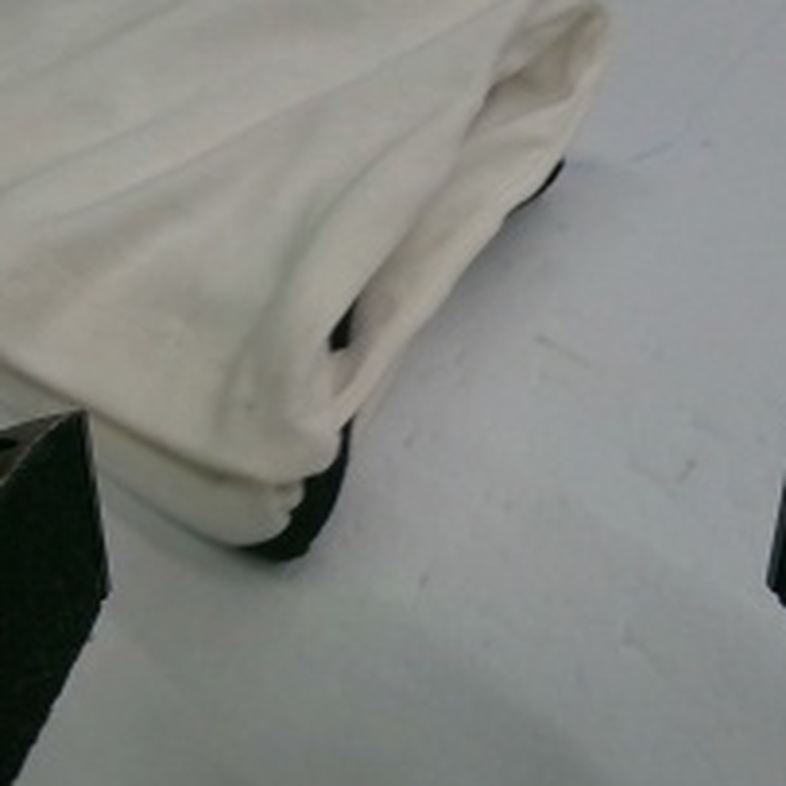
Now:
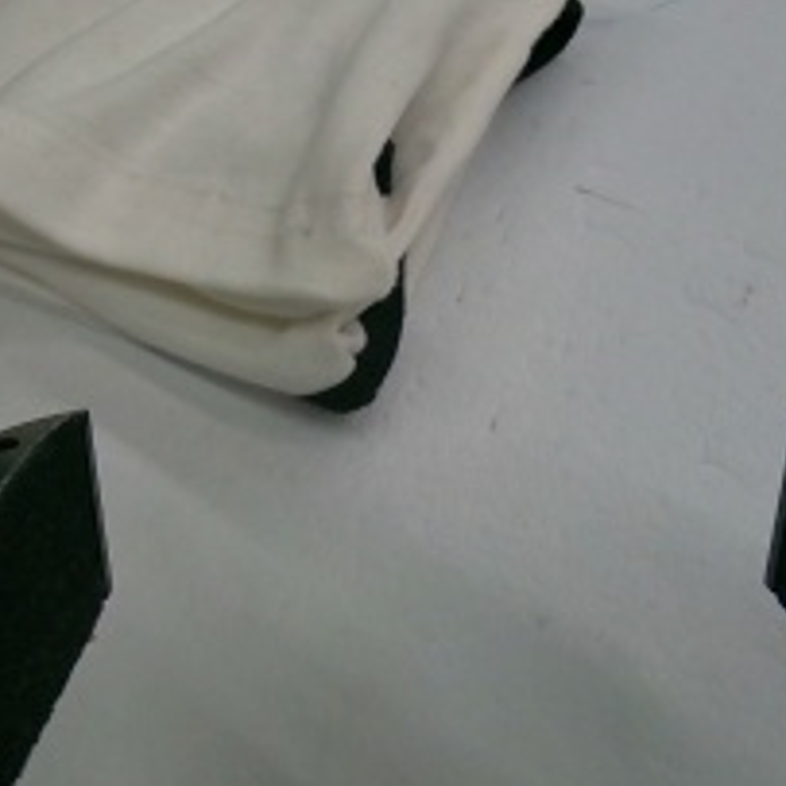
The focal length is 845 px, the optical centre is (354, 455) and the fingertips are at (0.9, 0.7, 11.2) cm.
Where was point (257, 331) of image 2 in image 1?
[196, 478]
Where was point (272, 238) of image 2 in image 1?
[219, 398]
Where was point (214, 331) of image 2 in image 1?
[156, 471]
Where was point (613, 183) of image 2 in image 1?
[573, 335]
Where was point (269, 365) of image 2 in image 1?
[205, 513]
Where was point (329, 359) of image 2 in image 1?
[263, 516]
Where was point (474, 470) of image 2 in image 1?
[398, 627]
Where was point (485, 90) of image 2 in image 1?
[455, 255]
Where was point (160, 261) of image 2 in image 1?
[110, 396]
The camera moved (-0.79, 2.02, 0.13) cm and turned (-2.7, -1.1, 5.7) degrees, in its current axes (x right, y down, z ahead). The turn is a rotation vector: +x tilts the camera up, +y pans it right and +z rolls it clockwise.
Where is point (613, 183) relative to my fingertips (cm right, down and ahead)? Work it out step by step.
In image 1: (573, 335)
Lens distortion: small
Without the rotation = (573, 335) rotated by (2.7, 1.1, -5.7) degrees = (577, 271)
Disparity in y = 271 - 183 = 88 px
Pixels from centre = 271 - 455 = -184 px
Depth = (focal length * move down - pixels from centre * move ahead) / disparity = (845 * 2.02 - (-184) * 0.13) / 88 = (1706.9 - (-23.92)) / 88 = 1730.82 / 88 = 19.7 cm
Right of the camera = (x - centre x) * depth / focal length = (613 - 354) * 19.7 / 845 = 6.0 cm
Down from the camera = (y - centre y) * depth / focal length = (183 - 455) * 19.7 / 845 = -6.3 cm
From the fingertips = (right, down, depth) - fingertips = (6.0, -6.3, 19.7) - (0.9, 0.7, 11.2) = (5.1, -7.0, 8.5) cm
Would closing now pinch that exact spot? no
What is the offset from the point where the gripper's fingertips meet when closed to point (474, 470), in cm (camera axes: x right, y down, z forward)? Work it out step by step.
In image 1: (398, 627)
Lens distortion: small
Without the rotation = (398, 627) rotated by (2.7, 1.1, -5.7) degrees = (429, 580)
Disparity in y = 580 - 470 = 110 px
Pixels from centre = 580 - 455 = 125 px
Depth = (focal length * move down - pixels from centre * move ahead) / disparity = (845 * 2.02 - 125 * 0.13) / 110 = (1706.9 - 16.25) / 110 = 1690.65 / 110 = 15.4 cm
Right of the camera = (x - centre x) * depth / focal length = (474 - 354) * 15.4 / 845 = 2.2 cm
Down from the camera = (y - centre y) * depth / focal length = (470 - 455) * 15.4 / 845 = 0.3 cm
From the fingertips = (right, down, depth) - fingertips = (2.2, 0.3, 15.4) - (0.9, 0.7, 11.2) = (1.3, -0.4, 4.2) cm
Would closing now pinch that exact spot? no
